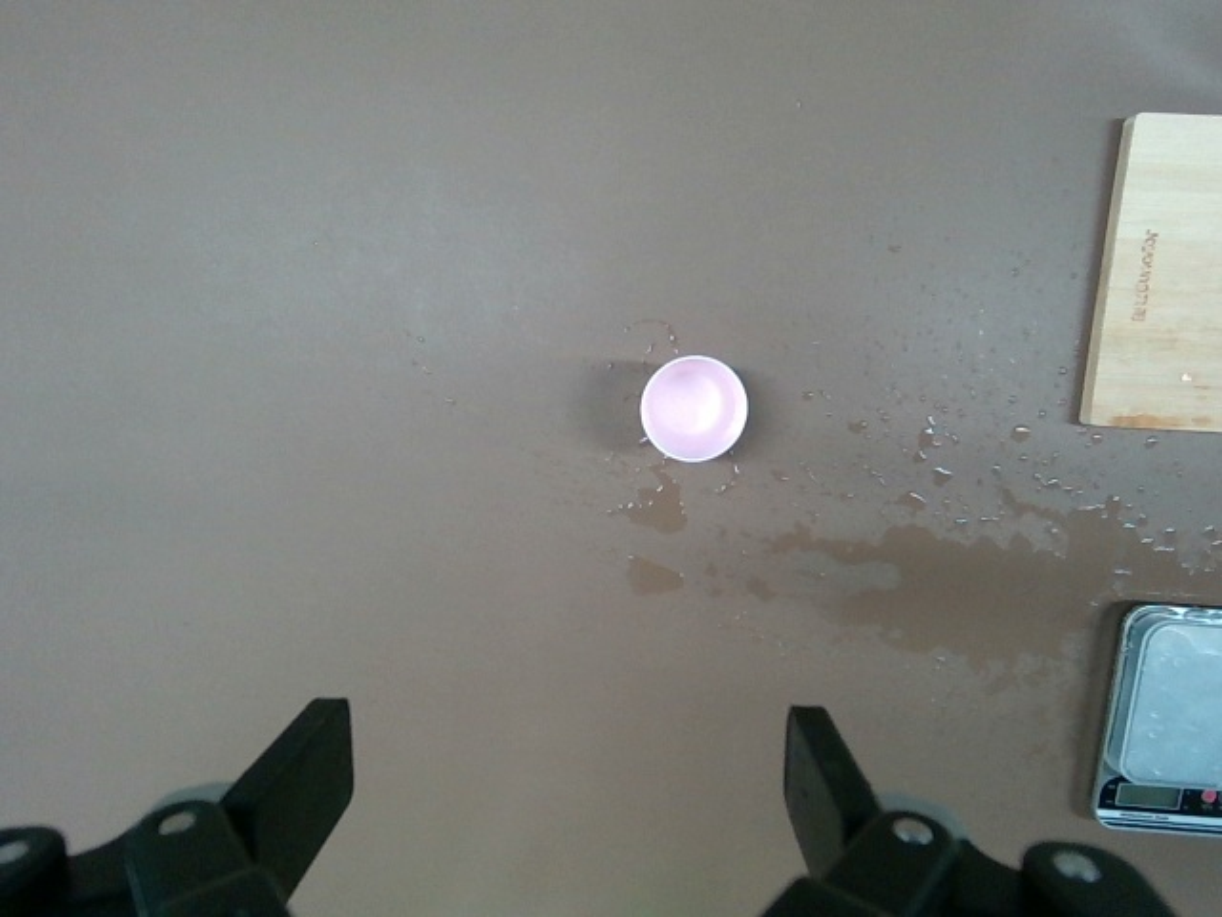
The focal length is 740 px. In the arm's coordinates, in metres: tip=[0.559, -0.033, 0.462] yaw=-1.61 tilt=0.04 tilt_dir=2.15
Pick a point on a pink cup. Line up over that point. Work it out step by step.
Pink cup: pixel (694, 407)
Spot straight below the gripper: (621, 480)
Gap right in the image ≈ 0.058 m
Gap up in the image ≈ 0.062 m
Image right, in the arm's axes = (cos(yaw), sin(yaw)) = (cos(-1.61), sin(-1.61)) = (-0.039, -0.999)
Image up, in the arm's axes = (-sin(yaw), cos(yaw)) = (0.999, -0.039)
Move = gap right × image right + gap up × image up = 0.058 × (-0.039, -0.999) + 0.062 × (0.999, -0.039) = (0.060, -0.060) m
Target = tip + move = (0.559, -0.033) + (0.060, -0.060) = (0.619, -0.093) m
Distance to move = √(0.060² + (-0.060)²) = 0.085 m
Lined up to begin with (within 0.02 m)? 0.085 ≥ 0.02, so no
